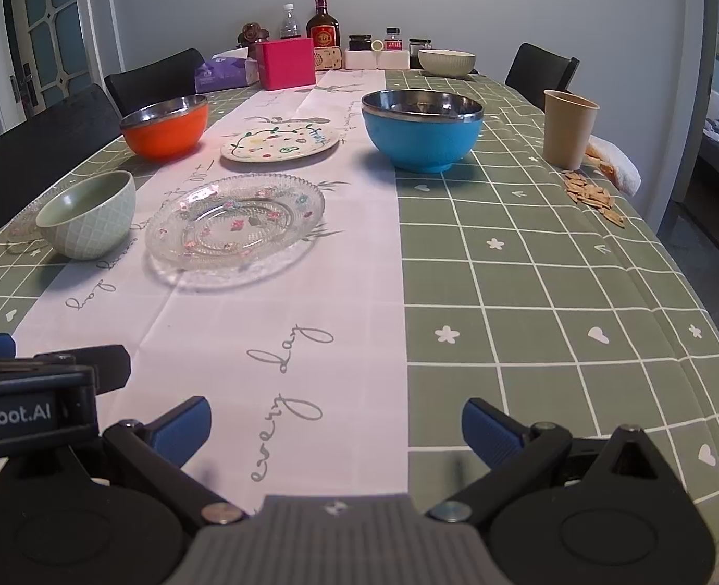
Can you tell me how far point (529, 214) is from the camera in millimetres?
325

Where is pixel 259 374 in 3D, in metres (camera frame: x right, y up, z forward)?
(-0.052, -0.043, 0.197)

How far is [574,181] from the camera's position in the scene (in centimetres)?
38.7

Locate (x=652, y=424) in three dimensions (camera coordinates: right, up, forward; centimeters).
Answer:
(16.0, -6.9, 15.9)

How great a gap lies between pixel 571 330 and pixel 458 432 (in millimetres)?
106

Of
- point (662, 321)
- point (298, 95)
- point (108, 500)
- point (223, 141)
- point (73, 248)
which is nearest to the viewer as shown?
point (108, 500)

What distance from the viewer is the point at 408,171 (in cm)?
39.5

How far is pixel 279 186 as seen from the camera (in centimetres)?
35.1

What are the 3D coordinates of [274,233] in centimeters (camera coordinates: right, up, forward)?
(-6.5, 4.6, 29.6)

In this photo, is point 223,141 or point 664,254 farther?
point 223,141

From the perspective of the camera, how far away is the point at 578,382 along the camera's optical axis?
0.609 ft

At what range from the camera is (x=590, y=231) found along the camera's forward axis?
306 millimetres

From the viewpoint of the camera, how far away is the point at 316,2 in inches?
36.40

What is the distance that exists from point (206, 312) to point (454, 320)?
0.153 meters

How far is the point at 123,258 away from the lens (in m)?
0.288

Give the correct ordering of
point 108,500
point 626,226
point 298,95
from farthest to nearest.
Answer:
point 298,95 → point 626,226 → point 108,500

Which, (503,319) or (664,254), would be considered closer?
(503,319)

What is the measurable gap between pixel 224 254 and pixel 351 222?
0.337ft

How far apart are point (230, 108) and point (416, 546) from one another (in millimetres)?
806

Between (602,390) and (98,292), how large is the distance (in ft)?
1.137

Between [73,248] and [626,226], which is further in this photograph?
[626,226]

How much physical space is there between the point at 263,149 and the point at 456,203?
0.827 feet

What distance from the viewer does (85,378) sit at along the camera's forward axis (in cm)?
8.9
